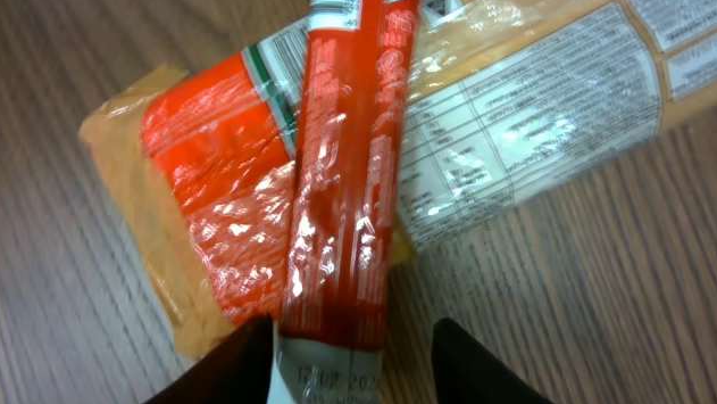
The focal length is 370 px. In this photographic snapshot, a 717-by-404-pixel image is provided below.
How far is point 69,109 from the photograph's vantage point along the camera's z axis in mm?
144

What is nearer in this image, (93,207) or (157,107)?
(157,107)

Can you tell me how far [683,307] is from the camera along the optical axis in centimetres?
12.6

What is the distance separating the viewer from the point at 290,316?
97 millimetres

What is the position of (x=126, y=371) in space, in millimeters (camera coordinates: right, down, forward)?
(-89, 65, 139)

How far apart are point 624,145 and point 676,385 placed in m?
0.085

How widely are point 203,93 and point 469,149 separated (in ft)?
0.266

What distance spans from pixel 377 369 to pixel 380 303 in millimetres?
18

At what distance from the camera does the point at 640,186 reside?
129mm

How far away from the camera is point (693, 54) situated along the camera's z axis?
100 millimetres

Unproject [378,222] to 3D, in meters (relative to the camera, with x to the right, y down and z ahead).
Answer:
(0.005, 0.005, 0.095)

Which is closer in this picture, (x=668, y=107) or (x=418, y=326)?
(x=668, y=107)

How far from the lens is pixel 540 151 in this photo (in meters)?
0.104

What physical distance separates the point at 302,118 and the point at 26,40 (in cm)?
13.6

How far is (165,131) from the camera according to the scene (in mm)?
112

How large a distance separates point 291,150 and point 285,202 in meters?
0.015

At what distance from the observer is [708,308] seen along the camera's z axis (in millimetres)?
126

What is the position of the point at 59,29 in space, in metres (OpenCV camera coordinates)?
(-0.121, -0.070, 0.146)

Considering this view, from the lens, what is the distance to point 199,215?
106mm

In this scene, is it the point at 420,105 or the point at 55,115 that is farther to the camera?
the point at 55,115

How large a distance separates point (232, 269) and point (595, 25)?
12.2cm
